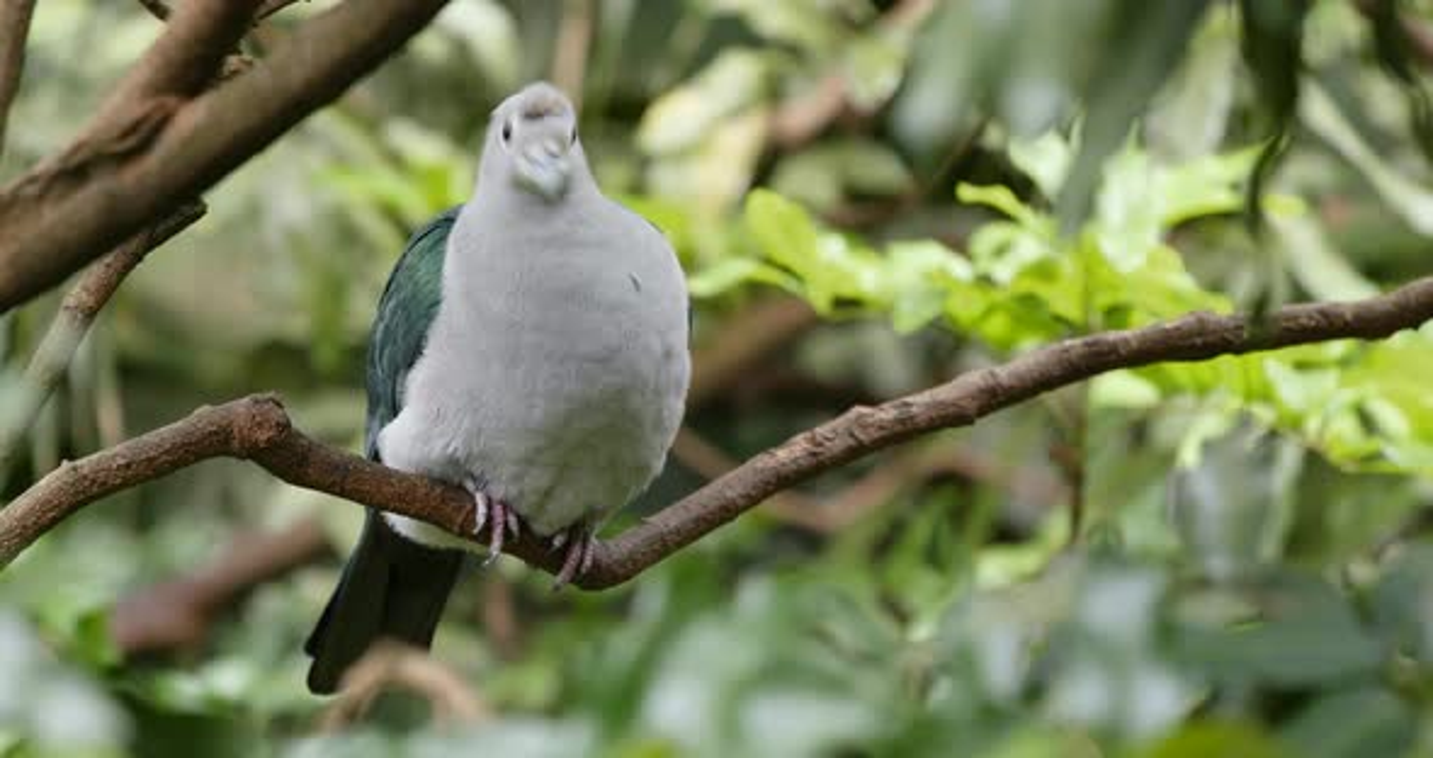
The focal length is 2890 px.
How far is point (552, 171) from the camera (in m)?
1.605
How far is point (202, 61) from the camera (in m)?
1.204
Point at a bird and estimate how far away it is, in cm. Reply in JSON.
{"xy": [513, 375], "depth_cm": 165.1}
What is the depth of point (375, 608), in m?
1.883
